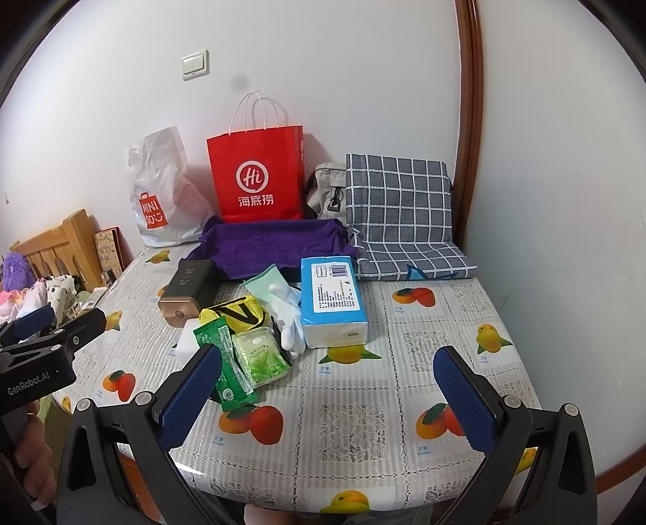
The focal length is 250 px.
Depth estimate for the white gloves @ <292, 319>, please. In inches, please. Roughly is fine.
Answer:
15 in, roughly.
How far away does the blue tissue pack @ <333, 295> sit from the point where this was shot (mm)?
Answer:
Around 365 mm.
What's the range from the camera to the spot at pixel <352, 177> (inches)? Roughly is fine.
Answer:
About 21 in from the camera.
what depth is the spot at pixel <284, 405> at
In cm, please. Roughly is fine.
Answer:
Looks like 28 cm.
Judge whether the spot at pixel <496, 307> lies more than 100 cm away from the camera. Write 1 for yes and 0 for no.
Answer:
0
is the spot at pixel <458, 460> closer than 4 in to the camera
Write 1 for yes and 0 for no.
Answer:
0
